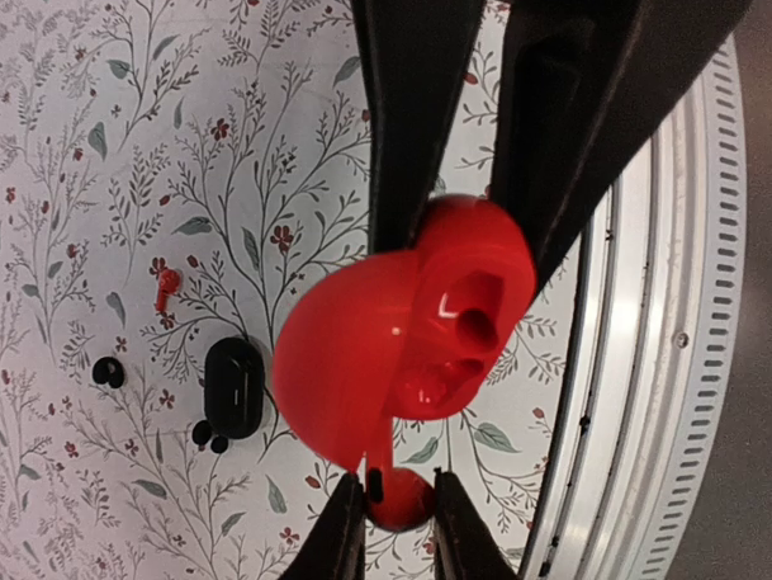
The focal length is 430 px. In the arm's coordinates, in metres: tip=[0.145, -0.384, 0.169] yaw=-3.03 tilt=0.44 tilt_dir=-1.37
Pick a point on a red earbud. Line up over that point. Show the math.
Red earbud: at (402, 501)
Where the gripper would land: (412, 352)
Gap right in the picture: about 0.002 m
Gap up in the picture: about 0.005 m, after correcting for the viewing angle (in raw pixels, the point is below the landing spot)
Picture right, in the arm's axes = (cos(yaw), sin(yaw)) = (cos(-3.03), sin(-3.03)) = (-0.994, -0.111)
Picture up, in the arm's axes = (-sin(yaw), cos(yaw)) = (0.111, -0.994)
Move = gap right * picture right + gap up * picture up = 0.002 * (-0.994, -0.111) + 0.005 * (0.111, -0.994) = (-0.001, -0.005) m
Target = tip + move = (0.145, -0.384) + (-0.001, -0.005) = (0.144, -0.389) m
Distance to move = sqrt((-0.001)^2 + (-0.005)^2) = 0.005 m
Lined up before the move (within 0.02 m)? 0.005 < 0.02, so yes
